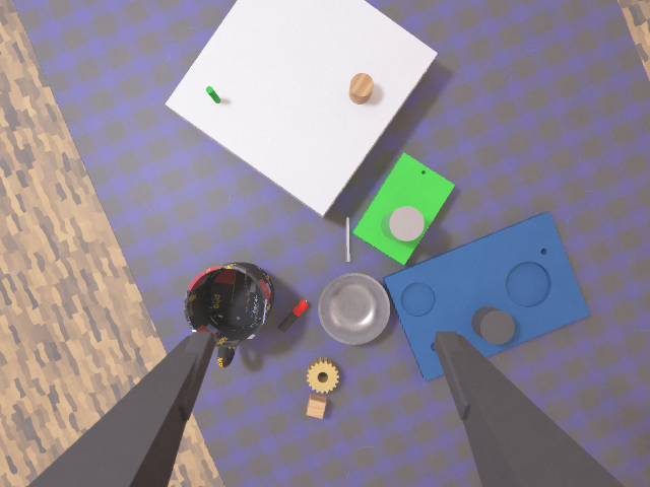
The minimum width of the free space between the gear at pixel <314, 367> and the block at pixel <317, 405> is 0.9 cm.
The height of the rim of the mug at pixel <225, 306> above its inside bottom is 7.0 cm.
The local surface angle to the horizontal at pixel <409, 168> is 0°.
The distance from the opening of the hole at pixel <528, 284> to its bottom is 0.8 cm.
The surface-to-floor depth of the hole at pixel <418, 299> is 0.6 cm.
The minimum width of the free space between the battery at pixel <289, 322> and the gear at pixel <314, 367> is 4.7 cm.
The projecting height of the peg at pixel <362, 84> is 2.2 cm.
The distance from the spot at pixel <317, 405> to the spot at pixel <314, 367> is 4.3 cm.
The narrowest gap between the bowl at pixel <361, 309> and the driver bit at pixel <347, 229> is 1.8 cm.
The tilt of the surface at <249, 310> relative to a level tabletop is 0°.
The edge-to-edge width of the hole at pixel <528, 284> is 5.3 cm.
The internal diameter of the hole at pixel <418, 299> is 4.0 cm.
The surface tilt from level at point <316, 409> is 0°.
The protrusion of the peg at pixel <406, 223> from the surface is 5.4 cm.
